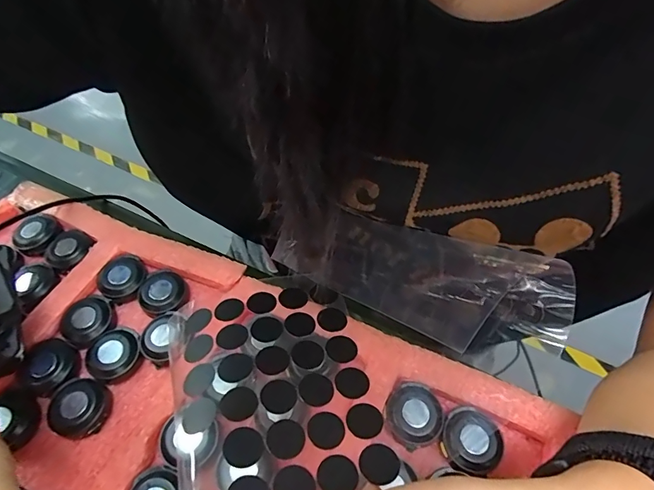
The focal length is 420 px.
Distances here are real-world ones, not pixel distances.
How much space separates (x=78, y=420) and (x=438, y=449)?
0.612ft

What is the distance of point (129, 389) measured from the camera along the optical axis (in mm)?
234

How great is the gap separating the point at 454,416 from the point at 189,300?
0.169 m

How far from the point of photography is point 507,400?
216 millimetres

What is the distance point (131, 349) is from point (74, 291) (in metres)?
0.060

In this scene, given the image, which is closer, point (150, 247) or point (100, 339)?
point (100, 339)

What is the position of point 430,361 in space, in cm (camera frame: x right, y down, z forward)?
(5.7, 6.4, 22.7)

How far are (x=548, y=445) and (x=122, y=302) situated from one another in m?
0.255

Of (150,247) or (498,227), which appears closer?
(498,227)

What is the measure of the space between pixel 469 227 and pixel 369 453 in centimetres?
10.9

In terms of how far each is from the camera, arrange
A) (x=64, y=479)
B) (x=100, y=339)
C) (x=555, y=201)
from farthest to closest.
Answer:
(x=100, y=339), (x=64, y=479), (x=555, y=201)

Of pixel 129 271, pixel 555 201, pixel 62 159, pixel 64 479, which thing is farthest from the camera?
pixel 62 159

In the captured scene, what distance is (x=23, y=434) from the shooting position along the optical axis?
0.710ft

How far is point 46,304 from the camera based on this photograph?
0.253 m

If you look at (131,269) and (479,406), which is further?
(131,269)

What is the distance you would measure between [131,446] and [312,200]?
0.153 m

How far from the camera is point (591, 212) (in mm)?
174

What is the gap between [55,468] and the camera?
0.212m

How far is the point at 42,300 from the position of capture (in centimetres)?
25.3

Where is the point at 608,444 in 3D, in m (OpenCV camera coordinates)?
(0.089, 0.063, 0.131)

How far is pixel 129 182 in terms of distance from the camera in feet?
4.632

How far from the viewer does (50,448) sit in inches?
8.58

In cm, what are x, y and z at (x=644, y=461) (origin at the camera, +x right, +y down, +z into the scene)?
(9.3, 6.4, 12.2)
